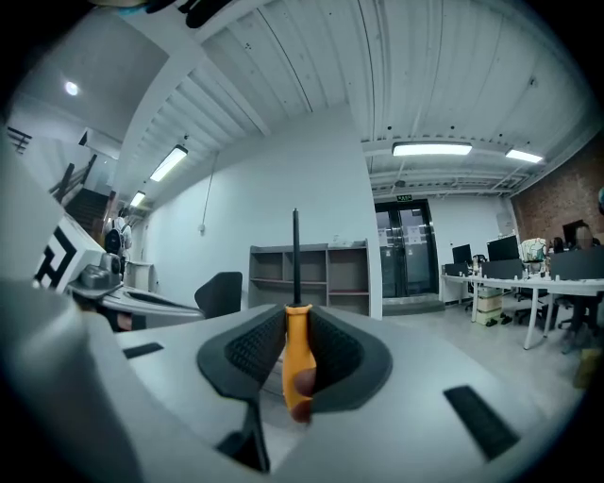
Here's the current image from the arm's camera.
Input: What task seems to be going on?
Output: Gripping a screwdriver upright
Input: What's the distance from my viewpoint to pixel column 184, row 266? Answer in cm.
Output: Approximately 170.4 cm.
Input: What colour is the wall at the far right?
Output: The wall at the far right is reddish-brown.
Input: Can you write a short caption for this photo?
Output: A gripper holds a screwdriver upright in a bright office with desks and shelves.
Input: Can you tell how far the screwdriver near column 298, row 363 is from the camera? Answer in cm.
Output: Approximately 9.3 cm.
